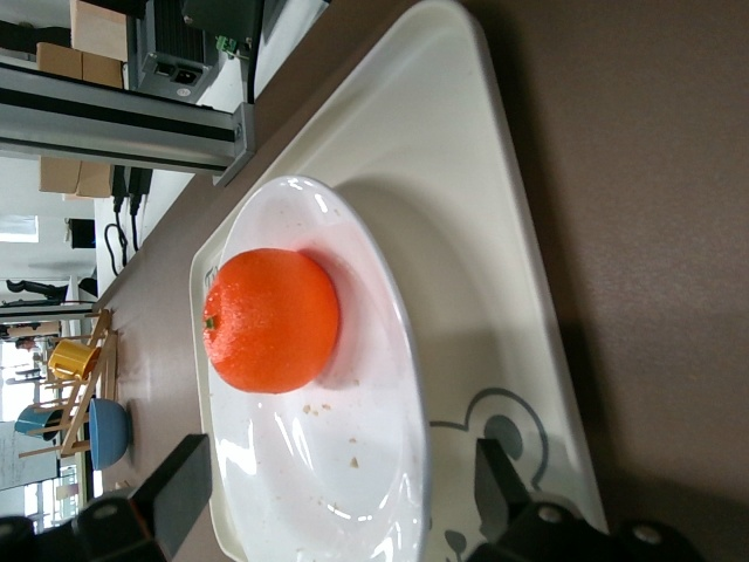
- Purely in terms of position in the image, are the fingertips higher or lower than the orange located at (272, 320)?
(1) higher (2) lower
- (2)
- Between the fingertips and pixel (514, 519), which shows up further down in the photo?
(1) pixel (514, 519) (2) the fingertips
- (1)
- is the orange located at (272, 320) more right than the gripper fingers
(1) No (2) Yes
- (1)
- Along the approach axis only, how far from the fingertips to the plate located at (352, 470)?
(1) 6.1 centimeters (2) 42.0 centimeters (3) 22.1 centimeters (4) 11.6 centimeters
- (1)
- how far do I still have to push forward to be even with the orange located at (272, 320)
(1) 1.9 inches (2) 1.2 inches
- (1)
